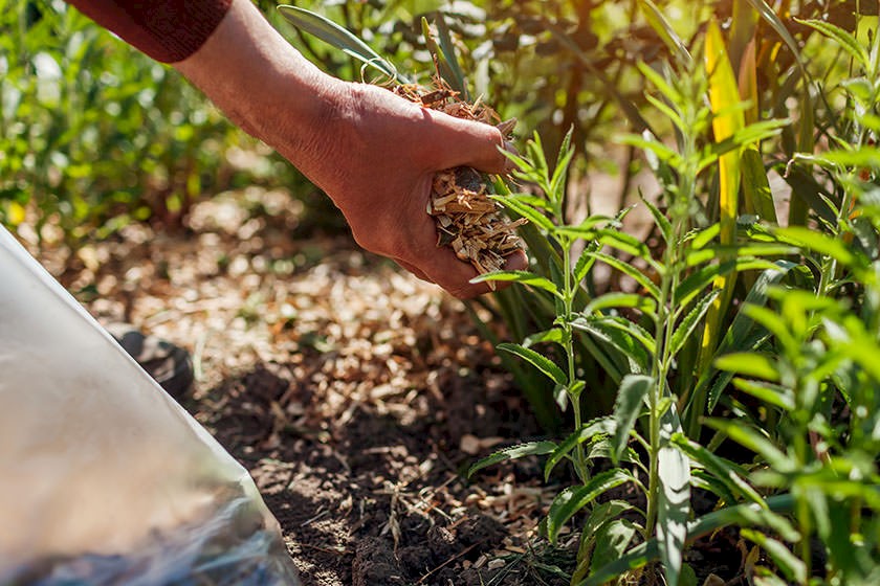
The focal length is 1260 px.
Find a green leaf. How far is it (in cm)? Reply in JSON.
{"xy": [337, 38], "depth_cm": 78.1}
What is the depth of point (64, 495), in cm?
63.5
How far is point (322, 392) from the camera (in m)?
0.996
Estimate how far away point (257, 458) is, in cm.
90.7
